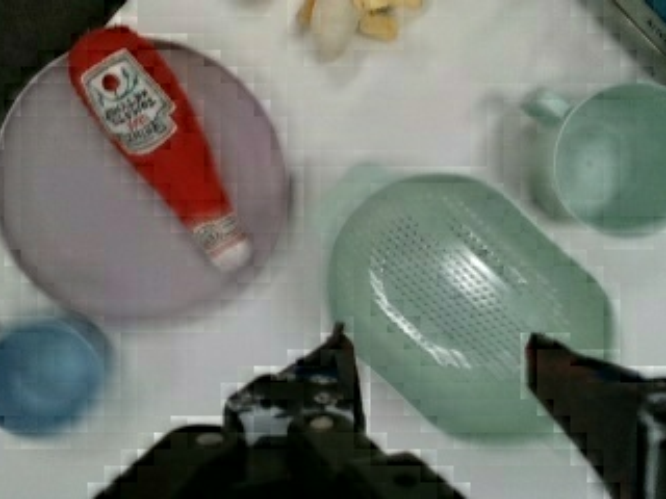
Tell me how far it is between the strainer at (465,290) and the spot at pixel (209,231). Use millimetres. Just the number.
227
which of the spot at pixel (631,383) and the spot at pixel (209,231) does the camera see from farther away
spot at pixel (209,231)
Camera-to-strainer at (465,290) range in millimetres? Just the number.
564
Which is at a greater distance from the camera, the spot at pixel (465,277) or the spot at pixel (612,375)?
spot at pixel (465,277)
